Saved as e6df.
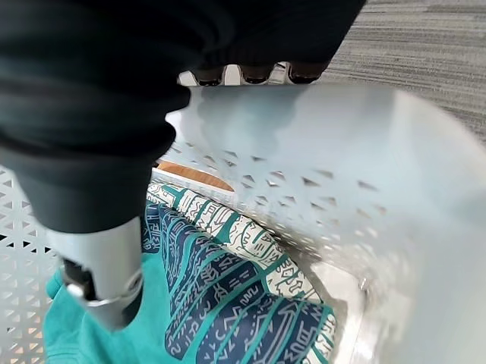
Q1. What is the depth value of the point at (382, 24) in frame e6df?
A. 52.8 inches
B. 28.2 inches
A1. B

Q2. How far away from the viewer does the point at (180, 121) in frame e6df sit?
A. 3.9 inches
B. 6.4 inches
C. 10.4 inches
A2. A

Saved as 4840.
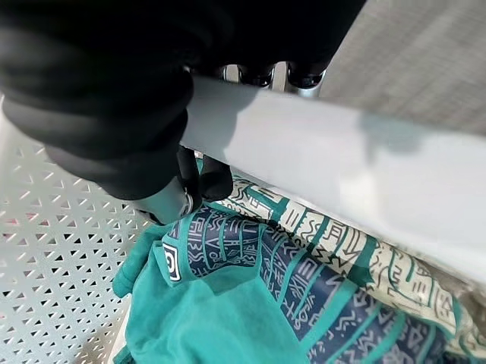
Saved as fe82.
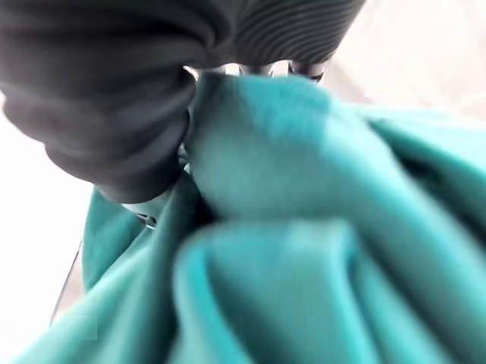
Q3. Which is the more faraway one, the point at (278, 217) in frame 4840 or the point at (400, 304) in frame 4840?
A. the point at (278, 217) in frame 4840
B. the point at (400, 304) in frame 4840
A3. A

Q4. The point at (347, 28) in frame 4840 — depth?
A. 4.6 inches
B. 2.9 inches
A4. B

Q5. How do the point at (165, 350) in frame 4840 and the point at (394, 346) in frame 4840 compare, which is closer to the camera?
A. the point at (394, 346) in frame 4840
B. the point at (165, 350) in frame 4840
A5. A

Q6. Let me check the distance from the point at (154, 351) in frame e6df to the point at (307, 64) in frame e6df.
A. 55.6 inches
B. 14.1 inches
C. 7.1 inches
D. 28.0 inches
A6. C

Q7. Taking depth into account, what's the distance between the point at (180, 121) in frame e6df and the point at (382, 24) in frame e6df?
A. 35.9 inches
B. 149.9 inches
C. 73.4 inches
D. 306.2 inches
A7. A

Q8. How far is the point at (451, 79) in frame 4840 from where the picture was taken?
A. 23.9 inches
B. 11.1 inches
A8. A

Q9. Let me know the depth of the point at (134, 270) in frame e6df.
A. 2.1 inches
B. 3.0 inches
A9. B

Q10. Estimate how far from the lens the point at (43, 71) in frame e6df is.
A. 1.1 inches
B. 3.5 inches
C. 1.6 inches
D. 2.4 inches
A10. C

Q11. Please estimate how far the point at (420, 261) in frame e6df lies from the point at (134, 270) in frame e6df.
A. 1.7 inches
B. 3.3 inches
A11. B

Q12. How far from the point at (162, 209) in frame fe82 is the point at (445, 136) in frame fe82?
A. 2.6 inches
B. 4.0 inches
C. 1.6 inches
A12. B

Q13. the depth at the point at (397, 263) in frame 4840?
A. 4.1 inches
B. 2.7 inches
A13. A

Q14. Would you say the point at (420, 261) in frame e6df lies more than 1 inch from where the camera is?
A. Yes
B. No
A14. A

